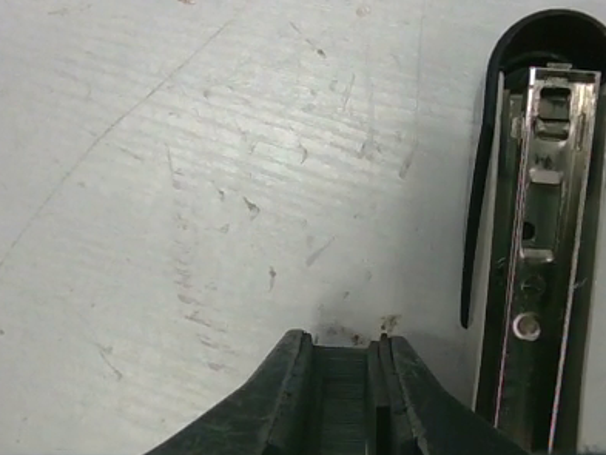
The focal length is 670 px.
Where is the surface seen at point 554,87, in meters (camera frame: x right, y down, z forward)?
(0.046, -0.025, 0.120)

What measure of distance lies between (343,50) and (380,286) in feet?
0.18

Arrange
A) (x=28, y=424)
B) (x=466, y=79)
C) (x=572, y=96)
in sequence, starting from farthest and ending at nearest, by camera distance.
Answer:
(x=28, y=424) > (x=466, y=79) > (x=572, y=96)

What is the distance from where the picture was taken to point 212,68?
0.536 feet

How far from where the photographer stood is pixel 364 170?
15.8 centimetres

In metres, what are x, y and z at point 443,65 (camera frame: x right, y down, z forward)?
(0.033, -0.037, 0.155)

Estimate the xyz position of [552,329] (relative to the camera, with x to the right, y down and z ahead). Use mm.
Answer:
(48, 20, 124)

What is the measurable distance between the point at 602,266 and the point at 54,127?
0.445ft

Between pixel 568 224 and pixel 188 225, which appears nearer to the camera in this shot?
pixel 568 224

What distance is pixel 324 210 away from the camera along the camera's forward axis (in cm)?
16.0

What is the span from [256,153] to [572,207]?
75 mm

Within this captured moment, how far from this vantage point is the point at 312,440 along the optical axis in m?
0.12

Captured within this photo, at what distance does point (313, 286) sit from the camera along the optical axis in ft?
0.53

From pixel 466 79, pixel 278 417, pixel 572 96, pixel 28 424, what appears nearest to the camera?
pixel 278 417

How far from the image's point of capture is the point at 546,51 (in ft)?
0.41

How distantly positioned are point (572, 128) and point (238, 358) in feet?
0.31

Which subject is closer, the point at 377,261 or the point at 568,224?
the point at 568,224

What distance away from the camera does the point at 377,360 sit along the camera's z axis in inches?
5.07

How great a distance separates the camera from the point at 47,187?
6.74 inches

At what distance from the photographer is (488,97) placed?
0.431ft

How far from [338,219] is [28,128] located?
8.0 centimetres

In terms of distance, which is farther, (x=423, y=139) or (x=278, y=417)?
(x=423, y=139)
